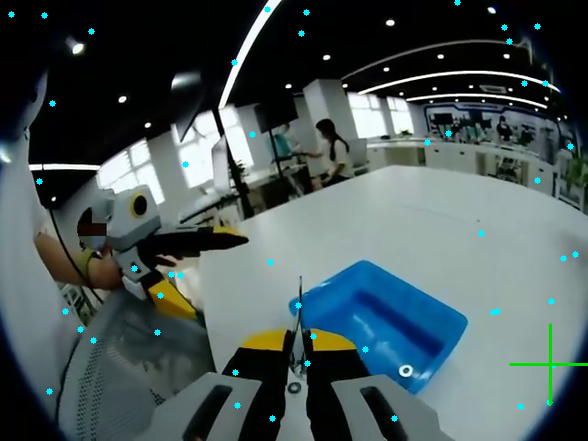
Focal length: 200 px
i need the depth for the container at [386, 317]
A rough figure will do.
roughly 21 cm
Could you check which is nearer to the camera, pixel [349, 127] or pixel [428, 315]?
pixel [428, 315]
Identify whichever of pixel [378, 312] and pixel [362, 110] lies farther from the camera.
pixel [362, 110]
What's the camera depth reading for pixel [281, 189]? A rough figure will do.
roughly 251 cm
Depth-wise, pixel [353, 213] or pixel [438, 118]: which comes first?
pixel [353, 213]
